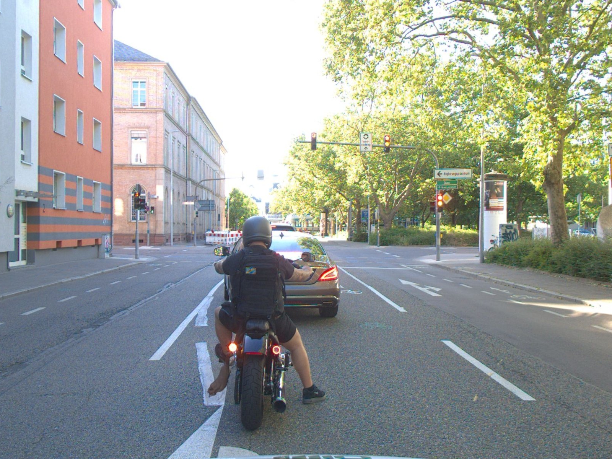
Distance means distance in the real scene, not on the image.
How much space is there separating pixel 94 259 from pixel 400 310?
1934 cm

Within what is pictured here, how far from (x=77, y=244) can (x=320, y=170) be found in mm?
47728

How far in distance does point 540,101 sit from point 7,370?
17986 millimetres

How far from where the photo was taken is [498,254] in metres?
25.7

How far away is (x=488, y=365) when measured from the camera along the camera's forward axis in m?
7.10

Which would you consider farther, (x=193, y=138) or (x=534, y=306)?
(x=193, y=138)

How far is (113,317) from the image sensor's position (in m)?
10.9

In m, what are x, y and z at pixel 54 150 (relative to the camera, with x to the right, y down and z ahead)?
(-9.43, -2.83, 22.90)

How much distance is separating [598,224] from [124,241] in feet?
121

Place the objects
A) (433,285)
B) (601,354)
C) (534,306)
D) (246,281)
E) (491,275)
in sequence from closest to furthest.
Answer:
(246,281) → (601,354) → (534,306) → (433,285) → (491,275)

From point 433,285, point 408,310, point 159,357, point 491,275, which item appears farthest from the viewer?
point 491,275

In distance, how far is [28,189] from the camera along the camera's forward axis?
67.9ft

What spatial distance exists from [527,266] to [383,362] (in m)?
16.8

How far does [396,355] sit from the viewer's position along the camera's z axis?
750cm

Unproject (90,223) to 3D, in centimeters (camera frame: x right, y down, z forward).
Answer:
(-965, -27, 2736)

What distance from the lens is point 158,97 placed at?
4778 centimetres

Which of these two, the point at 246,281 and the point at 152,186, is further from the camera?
the point at 152,186

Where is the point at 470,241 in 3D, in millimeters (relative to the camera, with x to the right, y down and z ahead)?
(13775, 941, 52290)

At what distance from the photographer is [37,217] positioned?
2165 centimetres

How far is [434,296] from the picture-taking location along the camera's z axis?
14.4 metres

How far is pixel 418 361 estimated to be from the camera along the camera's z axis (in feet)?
23.8

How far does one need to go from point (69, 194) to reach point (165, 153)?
25940 millimetres

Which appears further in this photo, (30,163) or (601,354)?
(30,163)
